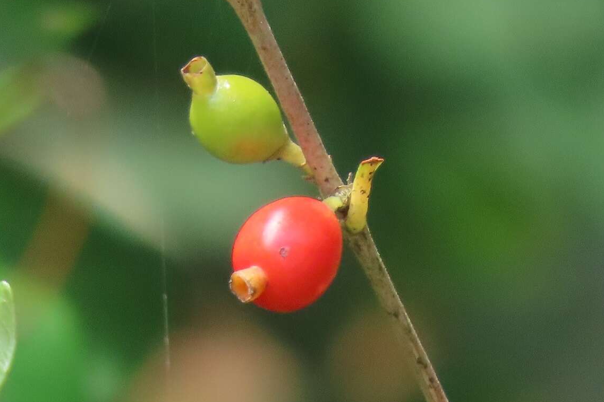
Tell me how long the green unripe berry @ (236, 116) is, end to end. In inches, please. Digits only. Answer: 0.4
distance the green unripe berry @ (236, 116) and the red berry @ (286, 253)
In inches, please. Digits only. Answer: 0.4
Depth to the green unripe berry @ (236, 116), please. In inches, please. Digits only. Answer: 4.3
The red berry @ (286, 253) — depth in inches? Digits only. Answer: 4.3
